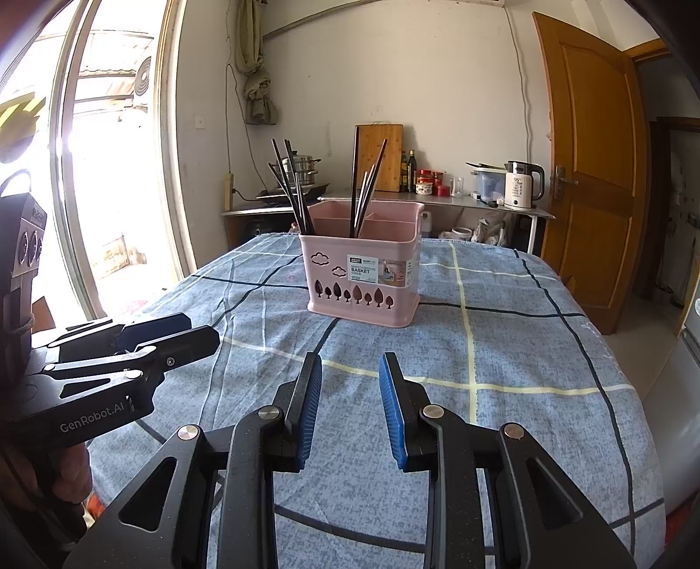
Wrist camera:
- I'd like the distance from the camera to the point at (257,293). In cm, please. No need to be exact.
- 42 cm
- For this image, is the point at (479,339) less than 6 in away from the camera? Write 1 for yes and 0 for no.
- 0
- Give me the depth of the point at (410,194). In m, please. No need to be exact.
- 1.48 m
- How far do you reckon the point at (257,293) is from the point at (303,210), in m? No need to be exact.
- 0.16 m
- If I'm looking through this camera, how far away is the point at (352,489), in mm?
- 154 mm
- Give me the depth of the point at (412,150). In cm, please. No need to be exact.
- 144 cm
